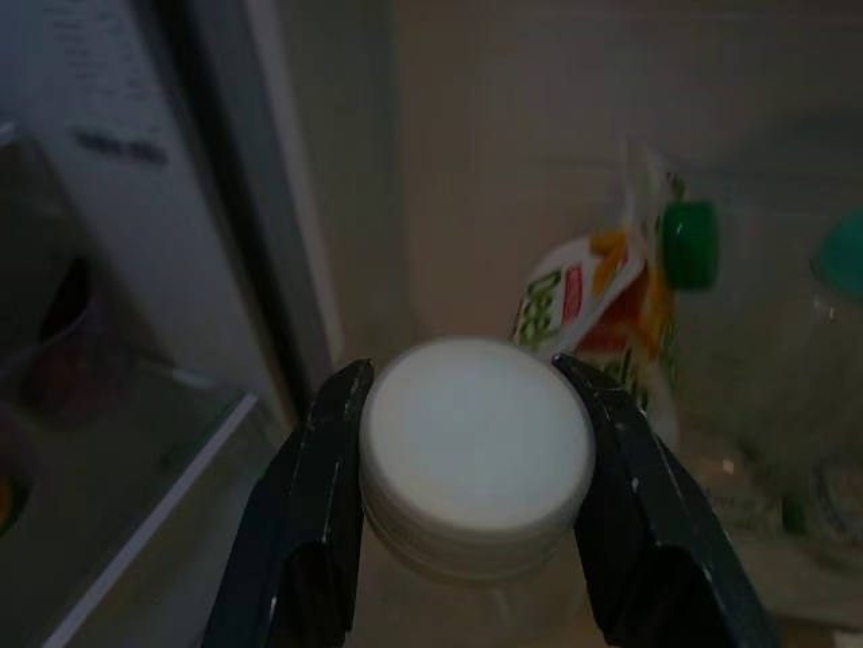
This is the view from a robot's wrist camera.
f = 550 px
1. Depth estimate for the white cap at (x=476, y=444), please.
Its depth is about 3.1 inches.
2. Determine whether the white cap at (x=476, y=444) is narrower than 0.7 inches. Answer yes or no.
no
